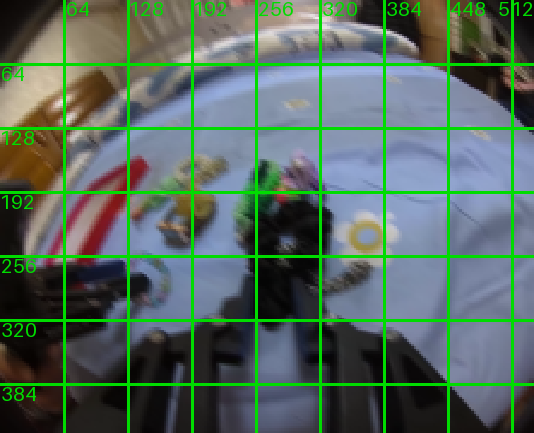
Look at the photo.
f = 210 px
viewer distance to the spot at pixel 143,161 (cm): 31.2
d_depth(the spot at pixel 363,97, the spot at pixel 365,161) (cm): 11.0
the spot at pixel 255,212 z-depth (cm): 15.9
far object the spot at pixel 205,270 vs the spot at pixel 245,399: spot at pixel 205,270
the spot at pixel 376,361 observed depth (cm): 6.0
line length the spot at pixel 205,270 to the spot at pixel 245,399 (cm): 10.0
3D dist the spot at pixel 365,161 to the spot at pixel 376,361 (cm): 18.2
